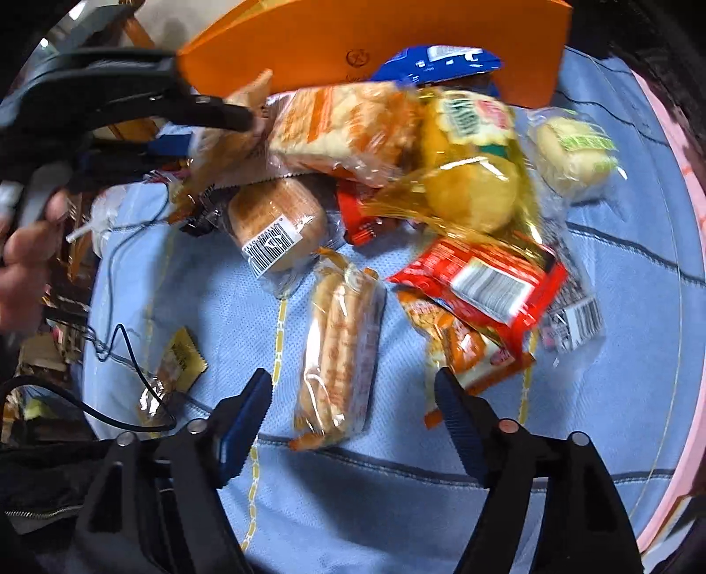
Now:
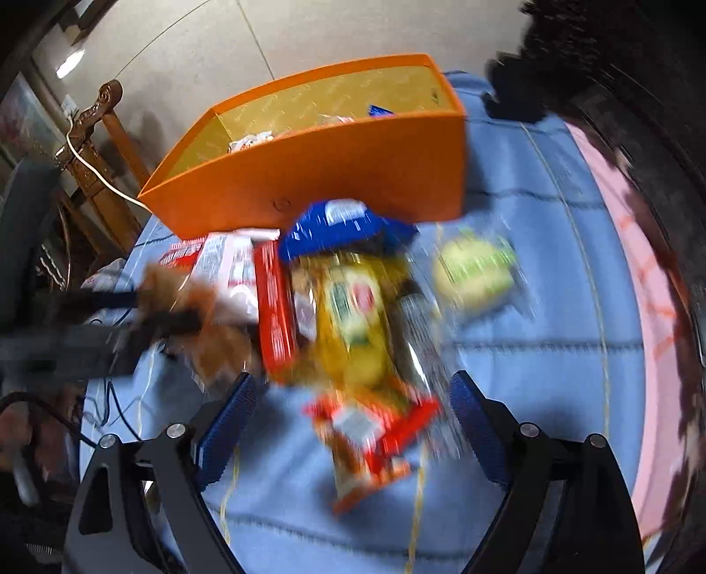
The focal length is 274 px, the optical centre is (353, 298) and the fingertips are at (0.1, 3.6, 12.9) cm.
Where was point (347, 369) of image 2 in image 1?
[477, 190]
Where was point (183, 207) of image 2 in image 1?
[230, 63]
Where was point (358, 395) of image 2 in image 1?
[480, 244]
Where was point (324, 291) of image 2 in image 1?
[433, 110]
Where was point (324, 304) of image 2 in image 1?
[434, 121]
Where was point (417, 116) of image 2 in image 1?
out of view
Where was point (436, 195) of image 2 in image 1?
[529, 79]
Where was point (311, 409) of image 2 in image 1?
[406, 273]
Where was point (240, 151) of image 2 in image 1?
out of view
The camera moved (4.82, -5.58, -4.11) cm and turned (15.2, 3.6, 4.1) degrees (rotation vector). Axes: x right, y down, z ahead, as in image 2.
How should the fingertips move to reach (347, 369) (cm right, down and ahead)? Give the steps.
In image 1: (477, 190)
Lens distortion: too large to triangulate
Estimated depth ≈ 14.8 cm
Right of the camera = (x - centre x) · depth / focal length = (347 - 353) · 14.8 / 274 = -0.3 cm
Down from the camera = (y - centre y) · depth / focal length = (369 - 298) · 14.8 / 274 = 3.8 cm
From the fingertips = (right, down, depth) - fingertips = (-0.3, 3.8, 14.8) - (0.1, 3.6, 12.9) = (-0.4, 0.2, 1.9) cm
If I closed now, would that point be between the fingertips? no
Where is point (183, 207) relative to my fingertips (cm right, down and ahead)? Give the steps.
In image 1: (230, 63)
Lens distortion: too large to triangulate
Estimated depth ≈ 23.3 cm
Right of the camera ≈ -17.8 cm
Down from the camera ≈ -9.6 cm
From the fingertips = (right, down, depth) - fingertips = (-17.8, -9.6, 23.3) - (0.1, 3.6, 12.9) = (-17.9, -13.2, 10.4) cm
If I closed now, would that point be between the fingertips? no
